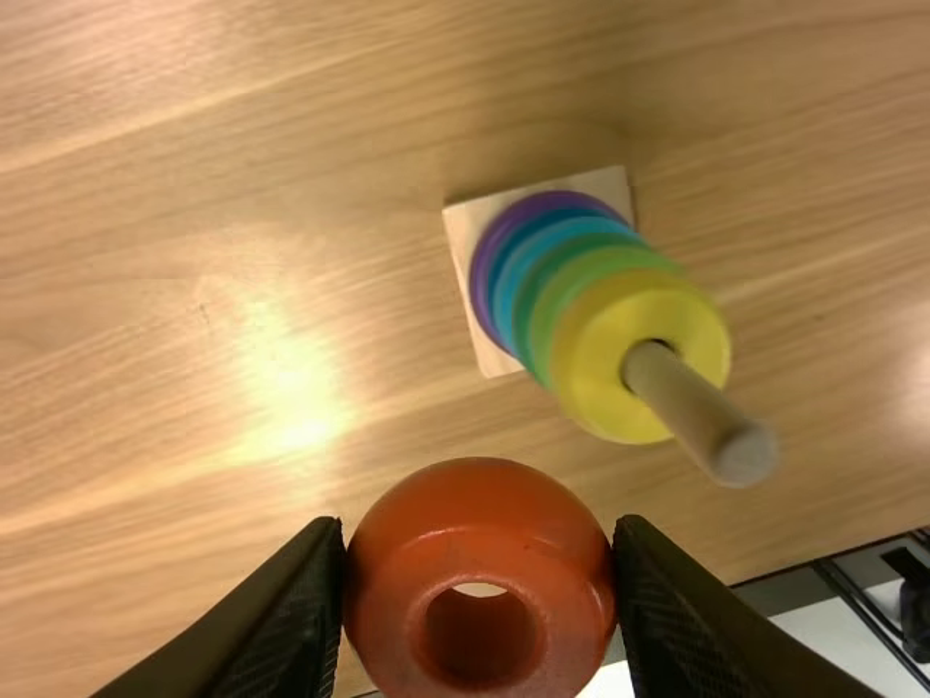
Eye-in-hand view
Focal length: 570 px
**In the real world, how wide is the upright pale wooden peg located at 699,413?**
13mm

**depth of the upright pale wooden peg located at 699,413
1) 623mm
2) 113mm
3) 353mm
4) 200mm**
2

